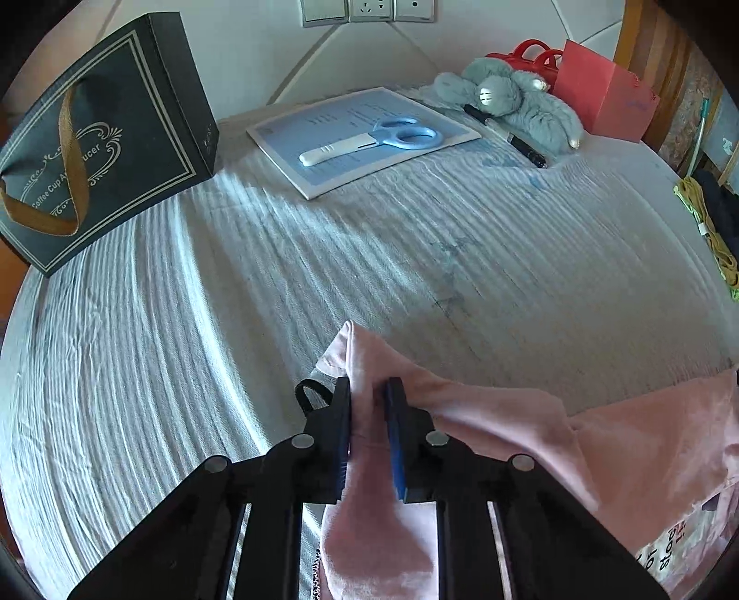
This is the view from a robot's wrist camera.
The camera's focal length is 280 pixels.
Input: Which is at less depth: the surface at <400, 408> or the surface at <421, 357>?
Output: The surface at <400, 408> is nearer.
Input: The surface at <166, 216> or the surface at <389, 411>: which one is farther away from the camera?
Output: The surface at <166, 216>.
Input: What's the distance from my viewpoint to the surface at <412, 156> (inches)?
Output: Close to 8.2 inches.
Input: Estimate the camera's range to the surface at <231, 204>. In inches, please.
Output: Maybe 7.6 inches.
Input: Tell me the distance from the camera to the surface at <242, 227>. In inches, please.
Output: Looks like 7.1 inches.
